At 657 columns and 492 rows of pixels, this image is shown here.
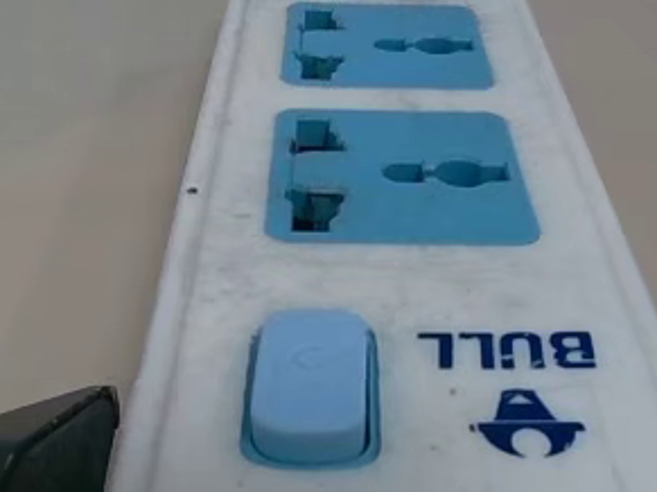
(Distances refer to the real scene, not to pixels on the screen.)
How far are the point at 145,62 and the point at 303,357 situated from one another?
15.3 centimetres

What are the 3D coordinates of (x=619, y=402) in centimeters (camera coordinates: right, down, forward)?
(2.8, 1.5, 8.4)

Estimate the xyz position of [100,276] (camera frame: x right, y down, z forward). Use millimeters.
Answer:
(-40, 5, 155)

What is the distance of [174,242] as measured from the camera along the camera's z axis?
107 mm

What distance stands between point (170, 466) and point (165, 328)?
2.0 cm

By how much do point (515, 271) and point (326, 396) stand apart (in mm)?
31

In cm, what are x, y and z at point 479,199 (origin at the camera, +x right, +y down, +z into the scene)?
(1.9, -0.6, 11.1)

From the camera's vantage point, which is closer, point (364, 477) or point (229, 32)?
point (364, 477)

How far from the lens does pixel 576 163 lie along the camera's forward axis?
11.9 cm

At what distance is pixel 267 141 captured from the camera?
124 millimetres

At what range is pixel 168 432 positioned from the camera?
80 mm

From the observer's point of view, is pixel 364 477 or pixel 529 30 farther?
pixel 529 30

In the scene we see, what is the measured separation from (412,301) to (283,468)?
2.6 centimetres

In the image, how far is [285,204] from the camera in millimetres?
111

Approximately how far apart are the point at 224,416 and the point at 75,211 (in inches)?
3.95

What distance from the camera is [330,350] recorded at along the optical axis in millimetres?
85

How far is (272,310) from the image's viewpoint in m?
0.095

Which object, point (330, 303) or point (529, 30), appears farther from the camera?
point (529, 30)

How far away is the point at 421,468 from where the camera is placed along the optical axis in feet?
0.253

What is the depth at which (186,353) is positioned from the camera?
90 millimetres
